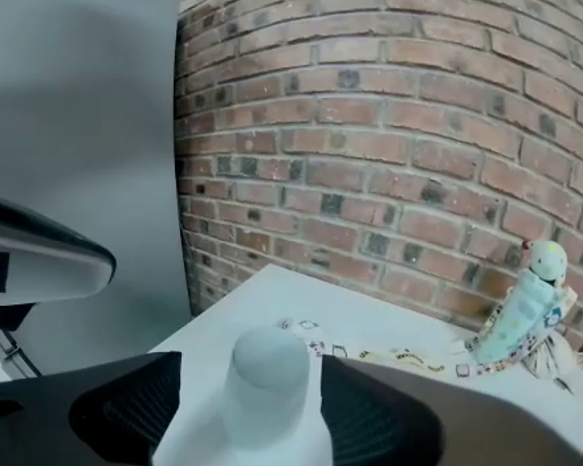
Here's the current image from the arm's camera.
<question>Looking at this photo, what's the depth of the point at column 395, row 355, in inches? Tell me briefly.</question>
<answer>Close to 10.4 in.</answer>
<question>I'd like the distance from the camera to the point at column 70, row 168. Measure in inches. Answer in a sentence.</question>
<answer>It's about 9.1 in away.</answer>
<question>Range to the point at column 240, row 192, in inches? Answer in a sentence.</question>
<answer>It's roughly 19.0 in from the lens.</answer>
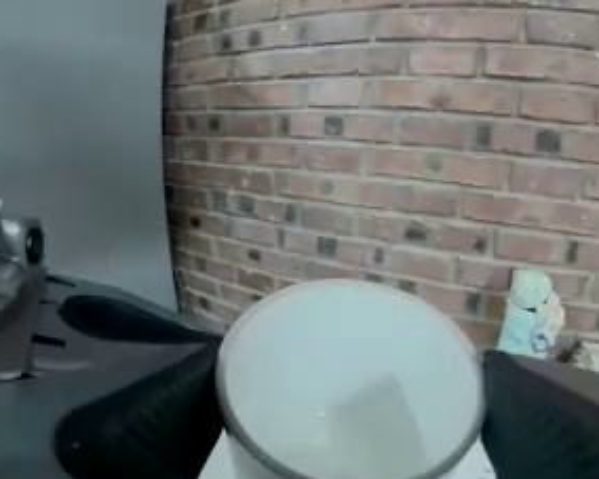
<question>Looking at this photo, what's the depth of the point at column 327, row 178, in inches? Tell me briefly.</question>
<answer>Close to 23.1 in.</answer>
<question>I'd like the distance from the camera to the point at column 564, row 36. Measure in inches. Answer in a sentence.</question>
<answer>It's about 12.3 in away.</answer>
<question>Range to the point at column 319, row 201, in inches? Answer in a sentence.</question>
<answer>It's roughly 24.0 in from the lens.</answer>
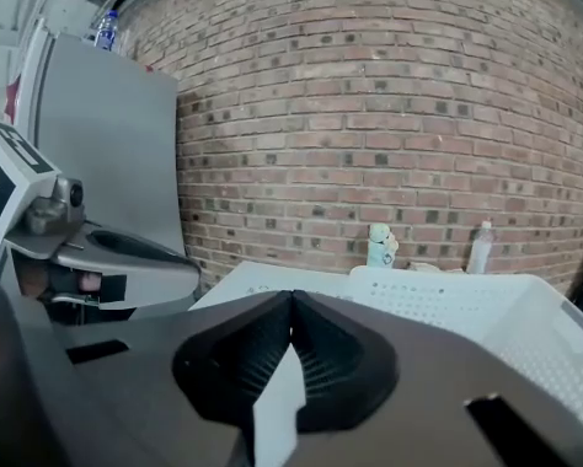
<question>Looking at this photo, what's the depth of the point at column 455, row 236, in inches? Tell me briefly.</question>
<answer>Close to 20.3 in.</answer>
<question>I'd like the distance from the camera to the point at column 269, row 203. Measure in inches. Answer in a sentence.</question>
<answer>It's about 26.0 in away.</answer>
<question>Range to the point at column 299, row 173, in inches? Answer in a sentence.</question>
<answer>It's roughly 23.4 in from the lens.</answer>
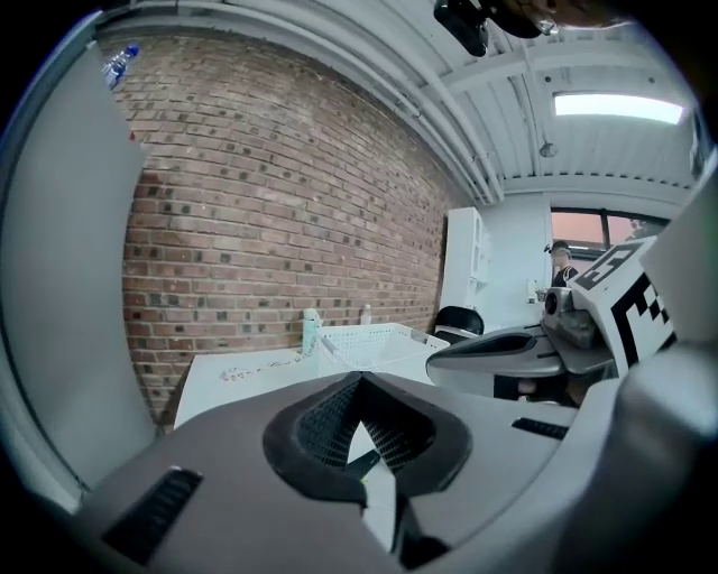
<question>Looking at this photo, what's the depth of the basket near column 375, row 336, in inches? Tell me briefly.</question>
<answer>Close to 24.6 in.</answer>
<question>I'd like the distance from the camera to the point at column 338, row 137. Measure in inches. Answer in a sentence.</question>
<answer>It's about 30.4 in away.</answer>
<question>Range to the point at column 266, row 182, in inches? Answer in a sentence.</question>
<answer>It's roughly 24.1 in from the lens.</answer>
